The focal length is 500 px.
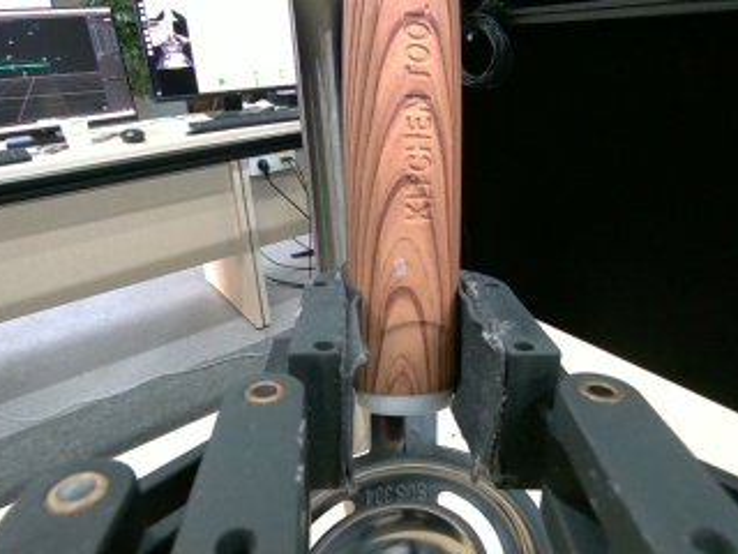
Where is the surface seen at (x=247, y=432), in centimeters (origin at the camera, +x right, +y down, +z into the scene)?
(-1.5, 2.0, 6.3)

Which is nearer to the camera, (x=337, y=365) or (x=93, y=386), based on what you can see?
(x=337, y=365)

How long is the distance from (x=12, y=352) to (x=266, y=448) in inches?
91.23

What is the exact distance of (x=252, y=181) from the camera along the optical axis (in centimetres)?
176.7

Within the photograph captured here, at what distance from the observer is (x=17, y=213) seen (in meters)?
1.38

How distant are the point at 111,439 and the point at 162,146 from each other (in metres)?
0.89

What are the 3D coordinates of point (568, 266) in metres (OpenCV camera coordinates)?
(0.476, -0.025, 1.200)

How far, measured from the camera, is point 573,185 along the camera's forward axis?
1128mm

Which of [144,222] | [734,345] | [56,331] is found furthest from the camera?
[56,331]

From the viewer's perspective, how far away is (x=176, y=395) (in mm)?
1668

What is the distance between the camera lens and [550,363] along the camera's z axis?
7.9 centimetres

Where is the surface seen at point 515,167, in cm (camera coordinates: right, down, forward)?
(36.0, -26.9, 123.5)

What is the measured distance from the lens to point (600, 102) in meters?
1.02

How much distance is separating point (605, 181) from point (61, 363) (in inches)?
74.37

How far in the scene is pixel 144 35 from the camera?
1.78 meters

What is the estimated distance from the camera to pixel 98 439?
1.49 m

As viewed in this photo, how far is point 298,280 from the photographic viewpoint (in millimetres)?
2334

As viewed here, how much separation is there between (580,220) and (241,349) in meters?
1.29

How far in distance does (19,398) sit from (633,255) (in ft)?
6.21

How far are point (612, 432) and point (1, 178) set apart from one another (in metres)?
1.51

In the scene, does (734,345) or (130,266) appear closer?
(734,345)

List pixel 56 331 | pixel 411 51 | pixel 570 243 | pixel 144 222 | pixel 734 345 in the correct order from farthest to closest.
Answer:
pixel 56 331 > pixel 144 222 > pixel 570 243 > pixel 734 345 > pixel 411 51

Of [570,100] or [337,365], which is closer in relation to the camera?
[337,365]
